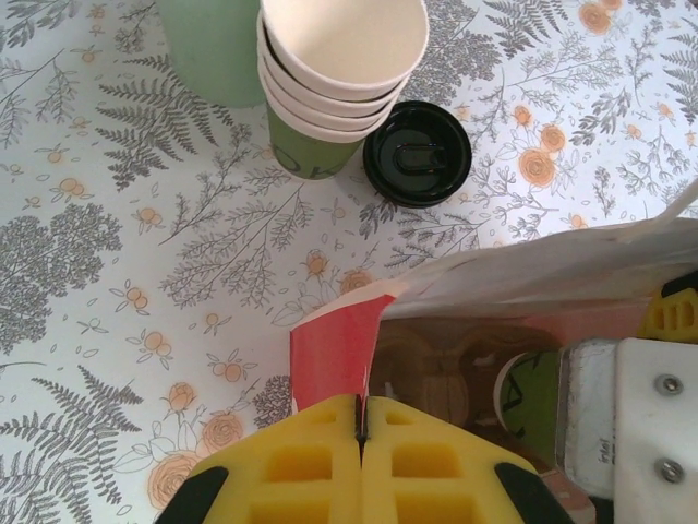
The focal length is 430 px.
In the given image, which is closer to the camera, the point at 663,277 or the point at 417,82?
the point at 663,277

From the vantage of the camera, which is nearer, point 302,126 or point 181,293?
point 302,126

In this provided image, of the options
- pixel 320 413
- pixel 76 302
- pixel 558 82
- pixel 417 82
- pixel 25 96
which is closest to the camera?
pixel 320 413

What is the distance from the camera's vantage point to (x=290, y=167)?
1.080ft

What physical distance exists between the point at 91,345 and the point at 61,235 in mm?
84

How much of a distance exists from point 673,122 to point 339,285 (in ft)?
1.411

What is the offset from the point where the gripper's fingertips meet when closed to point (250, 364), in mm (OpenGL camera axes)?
(-79, -41, -224)

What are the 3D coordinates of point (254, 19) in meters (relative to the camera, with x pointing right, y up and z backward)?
(-0.062, 0.155, -0.268)

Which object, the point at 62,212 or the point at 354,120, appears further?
the point at 62,212

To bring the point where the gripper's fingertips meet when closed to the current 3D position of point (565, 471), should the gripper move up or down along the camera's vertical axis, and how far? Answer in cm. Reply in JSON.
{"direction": "down", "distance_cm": 2.0}

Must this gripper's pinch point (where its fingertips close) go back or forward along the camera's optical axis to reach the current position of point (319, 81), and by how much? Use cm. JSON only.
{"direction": "forward", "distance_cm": 11.4}

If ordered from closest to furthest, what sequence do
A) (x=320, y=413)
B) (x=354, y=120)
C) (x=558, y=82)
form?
(x=320, y=413)
(x=354, y=120)
(x=558, y=82)

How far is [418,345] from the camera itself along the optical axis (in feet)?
1.004

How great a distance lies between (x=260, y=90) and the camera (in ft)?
1.132

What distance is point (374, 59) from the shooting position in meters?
0.216

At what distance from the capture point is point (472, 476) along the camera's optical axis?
0.060 m

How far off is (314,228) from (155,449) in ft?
0.651

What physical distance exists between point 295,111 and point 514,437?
224 mm

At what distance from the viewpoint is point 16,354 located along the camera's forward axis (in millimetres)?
285

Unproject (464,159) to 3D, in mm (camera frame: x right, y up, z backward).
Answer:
(93, 86, -355)

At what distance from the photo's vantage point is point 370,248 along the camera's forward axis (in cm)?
35.9

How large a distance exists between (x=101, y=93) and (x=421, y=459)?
37.8 cm

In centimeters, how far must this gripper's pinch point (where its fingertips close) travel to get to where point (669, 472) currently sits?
7.4

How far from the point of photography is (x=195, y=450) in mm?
297

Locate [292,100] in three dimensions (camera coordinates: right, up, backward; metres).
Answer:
(-0.033, 0.090, -0.235)

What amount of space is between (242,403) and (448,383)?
150 mm

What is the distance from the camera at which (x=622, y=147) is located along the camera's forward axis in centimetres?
44.8
